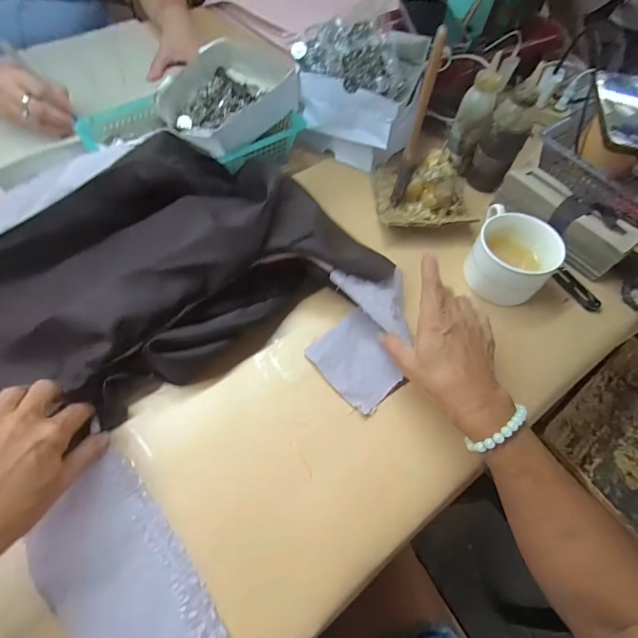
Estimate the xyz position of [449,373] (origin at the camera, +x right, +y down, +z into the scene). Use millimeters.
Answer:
(106, 44, 302)

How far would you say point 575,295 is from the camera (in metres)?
0.423

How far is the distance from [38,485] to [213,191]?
0.916 ft

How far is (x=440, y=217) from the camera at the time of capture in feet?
1.478

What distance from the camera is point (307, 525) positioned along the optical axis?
1.133 feet

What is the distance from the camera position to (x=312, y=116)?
1.568 feet

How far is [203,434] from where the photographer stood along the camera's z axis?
1.170ft

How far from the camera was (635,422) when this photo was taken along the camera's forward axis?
1.729ft

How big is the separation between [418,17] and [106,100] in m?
0.536

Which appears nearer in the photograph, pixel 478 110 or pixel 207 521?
pixel 207 521

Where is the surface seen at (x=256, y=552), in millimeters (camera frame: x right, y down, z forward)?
(-57, 211, 336)

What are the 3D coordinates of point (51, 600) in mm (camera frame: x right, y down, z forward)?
(-195, 205, 270)

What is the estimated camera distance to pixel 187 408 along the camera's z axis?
1.177 ft

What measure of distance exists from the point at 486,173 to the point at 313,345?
0.338 metres

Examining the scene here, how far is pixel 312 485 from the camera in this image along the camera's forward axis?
35.6cm

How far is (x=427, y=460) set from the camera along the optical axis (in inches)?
13.23

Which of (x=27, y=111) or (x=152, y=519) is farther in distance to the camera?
(x=27, y=111)

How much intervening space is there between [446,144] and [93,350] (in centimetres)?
50.2

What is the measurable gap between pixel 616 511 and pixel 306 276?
1.564 feet

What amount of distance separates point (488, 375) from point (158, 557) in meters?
0.300
